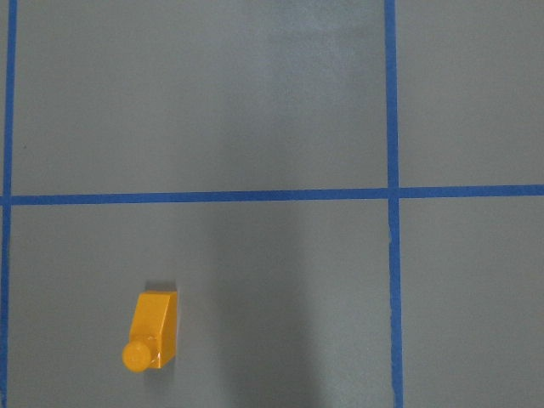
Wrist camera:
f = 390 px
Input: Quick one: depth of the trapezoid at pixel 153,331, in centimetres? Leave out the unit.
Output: 35.7
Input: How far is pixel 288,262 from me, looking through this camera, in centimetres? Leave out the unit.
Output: 38.1
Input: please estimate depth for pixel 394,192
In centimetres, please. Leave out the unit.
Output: 37.1
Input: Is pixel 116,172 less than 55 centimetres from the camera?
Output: Yep
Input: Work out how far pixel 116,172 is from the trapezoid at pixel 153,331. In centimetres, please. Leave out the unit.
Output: 16.5
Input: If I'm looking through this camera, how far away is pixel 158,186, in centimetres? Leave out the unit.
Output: 40.0
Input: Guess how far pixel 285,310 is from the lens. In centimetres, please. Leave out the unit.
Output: 38.0
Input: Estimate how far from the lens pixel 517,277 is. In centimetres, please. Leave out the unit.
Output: 35.5
